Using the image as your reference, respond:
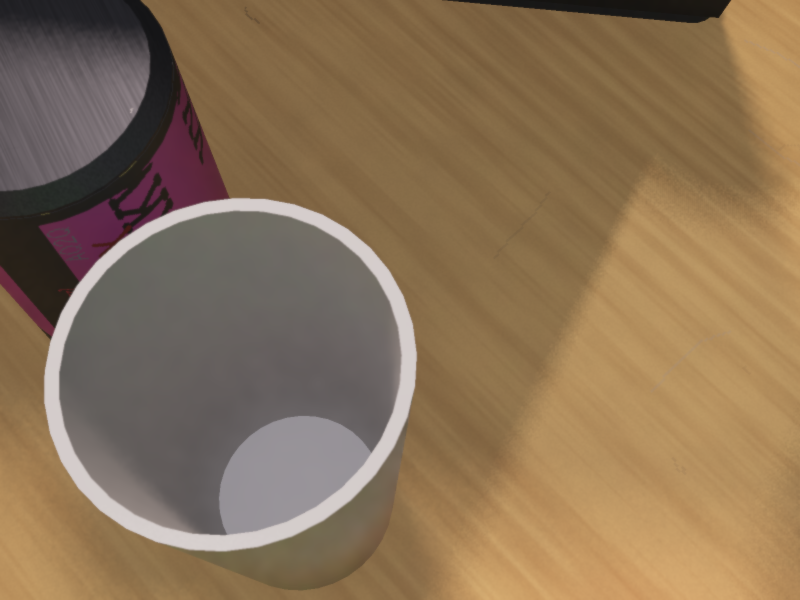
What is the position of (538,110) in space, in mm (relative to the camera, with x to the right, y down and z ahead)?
(46, -63, 388)

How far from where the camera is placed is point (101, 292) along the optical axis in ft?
0.82

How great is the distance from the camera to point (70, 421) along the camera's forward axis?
0.24m

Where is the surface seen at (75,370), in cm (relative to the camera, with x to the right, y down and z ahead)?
(-6.9, 1.5, 24.6)

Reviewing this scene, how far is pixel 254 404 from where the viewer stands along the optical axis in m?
0.33

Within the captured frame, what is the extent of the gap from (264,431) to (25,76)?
132 mm

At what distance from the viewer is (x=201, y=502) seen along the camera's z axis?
0.32 meters

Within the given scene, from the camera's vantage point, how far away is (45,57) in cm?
25.8

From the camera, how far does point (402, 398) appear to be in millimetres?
232

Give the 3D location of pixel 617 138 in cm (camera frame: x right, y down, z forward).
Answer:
(7.2, -5.3, 38.2)

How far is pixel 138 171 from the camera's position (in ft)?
0.84

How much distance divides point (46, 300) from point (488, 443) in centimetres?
13.3

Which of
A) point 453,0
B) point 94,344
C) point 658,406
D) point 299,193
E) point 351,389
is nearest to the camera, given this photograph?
point 94,344

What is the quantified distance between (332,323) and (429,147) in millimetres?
117

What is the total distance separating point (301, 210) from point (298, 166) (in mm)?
138

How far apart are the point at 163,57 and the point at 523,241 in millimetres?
147

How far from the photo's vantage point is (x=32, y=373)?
0.36 metres

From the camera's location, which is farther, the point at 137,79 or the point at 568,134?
the point at 568,134

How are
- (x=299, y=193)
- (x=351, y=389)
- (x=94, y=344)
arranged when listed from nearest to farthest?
(x=94, y=344)
(x=351, y=389)
(x=299, y=193)

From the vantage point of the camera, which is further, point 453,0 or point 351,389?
point 453,0

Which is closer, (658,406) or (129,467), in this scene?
(129,467)

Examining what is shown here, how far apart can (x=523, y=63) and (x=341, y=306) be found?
0.16 metres

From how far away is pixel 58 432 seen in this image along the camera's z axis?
23.3cm
